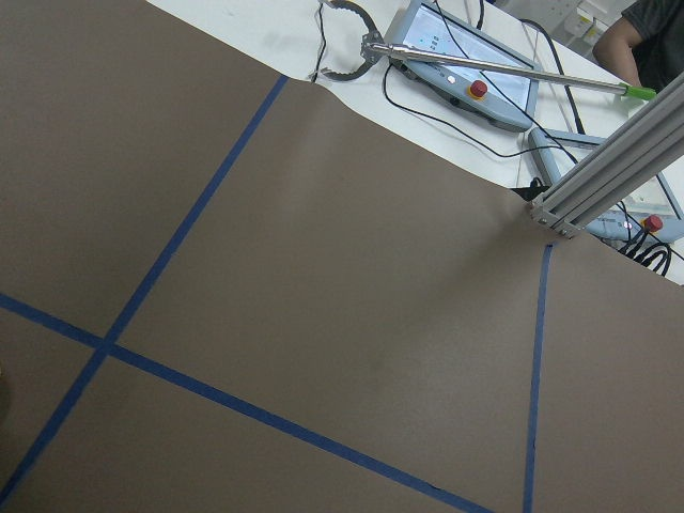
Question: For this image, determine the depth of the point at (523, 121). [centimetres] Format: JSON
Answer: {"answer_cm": 89.5}

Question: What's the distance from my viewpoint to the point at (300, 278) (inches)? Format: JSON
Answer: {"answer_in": 19.4}

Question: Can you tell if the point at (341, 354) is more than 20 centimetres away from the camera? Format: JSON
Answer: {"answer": true}

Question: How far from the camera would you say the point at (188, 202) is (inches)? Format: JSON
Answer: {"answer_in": 19.3}

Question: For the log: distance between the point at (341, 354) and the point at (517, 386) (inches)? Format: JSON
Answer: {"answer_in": 7.7}

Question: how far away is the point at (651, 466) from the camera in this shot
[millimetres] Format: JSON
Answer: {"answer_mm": 530}

